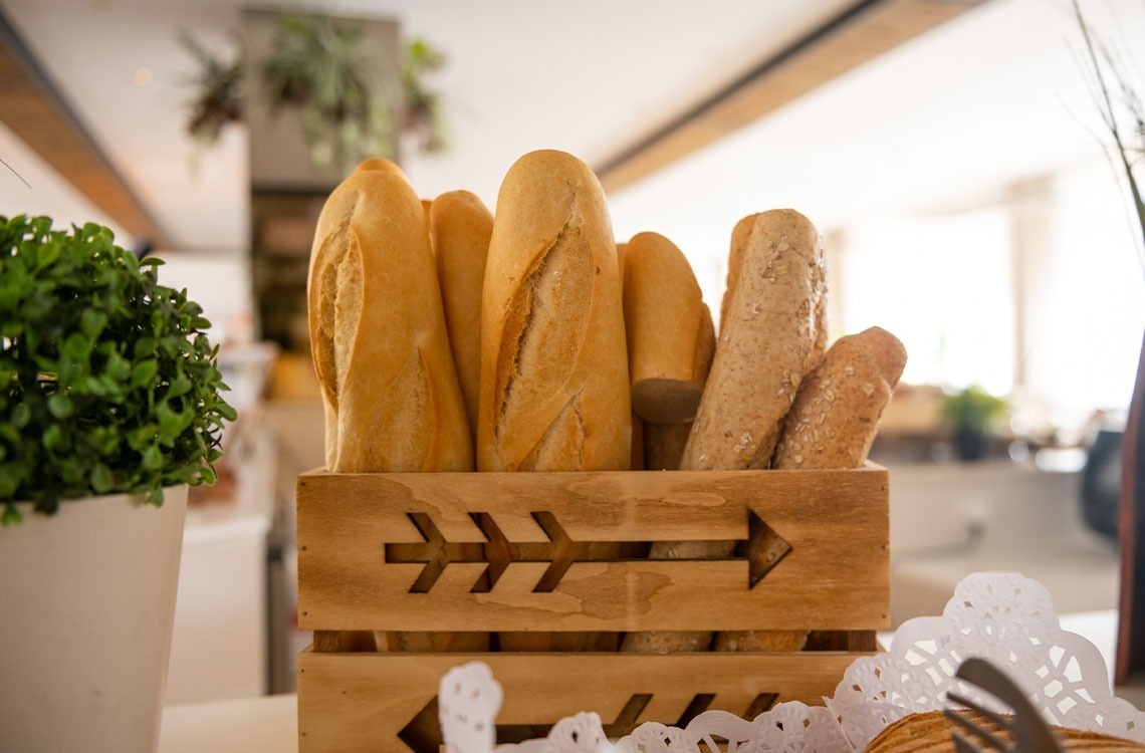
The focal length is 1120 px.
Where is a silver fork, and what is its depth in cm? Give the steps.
Location: (1014, 723)
Edges: (955, 676), (1062, 752)
Size in pixels = √((1062 - 955)² + (752 - 676)²) = 131 px
Physical size ≈ 5.1 cm
Depth = focal length · physical size / size in pixels = 1120 · 5.1 / 131 = 43.6 cm
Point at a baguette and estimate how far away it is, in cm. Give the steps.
Location: (553, 342)
Edges: (549, 150), (560, 648)
Size in pixels = √((560 - 549)² + (648 - 150)²) = 498 px
Physical size ≈ 28.7 cm
Depth = focal length · physical size / size in pixels = 1120 · 28.7 / 498 = 64.5 cm
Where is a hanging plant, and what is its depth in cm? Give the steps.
Location: (323, 90)
Edges: (193, 76), (440, 104)
Size in pixels = √((440 - 193)² + (104 - 76)²) = 249 px
Physical size ≈ 66.6 cm
Depth = focal length · physical size / size in pixels = 1120 · 66.6 / 249 = 299.6 cm
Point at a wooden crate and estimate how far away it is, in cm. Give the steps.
Location: (568, 588)
Edges: (302, 611), (889, 570)
Size in pixels = √((889 - 302)² + (611 - 570)²) = 588 px
Physical size ≈ 32.0 cm
Depth = focal length · physical size / size in pixels = 1120 · 32.0 / 588 = 61.0 cm
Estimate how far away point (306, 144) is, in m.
3.009
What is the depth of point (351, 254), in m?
0.632
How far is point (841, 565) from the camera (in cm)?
61.1
